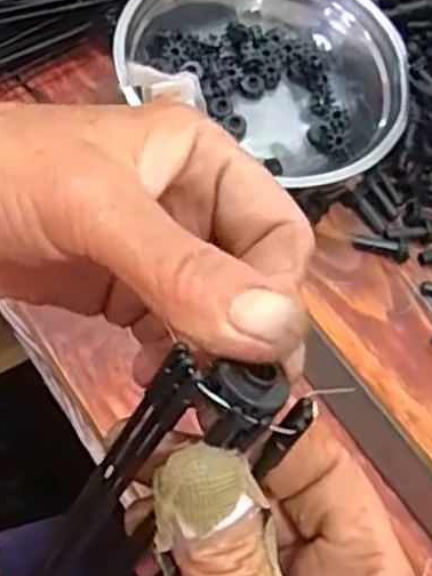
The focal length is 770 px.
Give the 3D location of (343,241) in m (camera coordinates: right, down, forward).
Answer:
(0.094, -0.036, 0.590)

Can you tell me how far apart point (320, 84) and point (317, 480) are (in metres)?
0.485

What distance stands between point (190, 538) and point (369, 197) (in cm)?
46.0

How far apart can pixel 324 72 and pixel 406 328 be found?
22.9 centimetres

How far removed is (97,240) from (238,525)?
7.7 centimetres

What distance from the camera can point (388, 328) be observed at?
558mm

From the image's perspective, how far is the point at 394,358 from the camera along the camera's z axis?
546 millimetres

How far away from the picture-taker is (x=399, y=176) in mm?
631

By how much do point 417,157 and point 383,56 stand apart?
96 mm

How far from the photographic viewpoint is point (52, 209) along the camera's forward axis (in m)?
0.185

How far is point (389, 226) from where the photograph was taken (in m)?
0.608

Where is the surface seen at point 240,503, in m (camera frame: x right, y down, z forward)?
(0.005, 0.051, 0.190)

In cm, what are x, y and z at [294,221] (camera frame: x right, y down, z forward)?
(2.1, -1.8, 21.3)

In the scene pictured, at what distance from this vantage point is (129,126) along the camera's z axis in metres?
0.214

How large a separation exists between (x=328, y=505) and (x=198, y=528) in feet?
0.152

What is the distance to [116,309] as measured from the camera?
0.252 m

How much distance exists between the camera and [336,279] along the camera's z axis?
1.861 ft

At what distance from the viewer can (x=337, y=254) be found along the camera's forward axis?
1.911ft
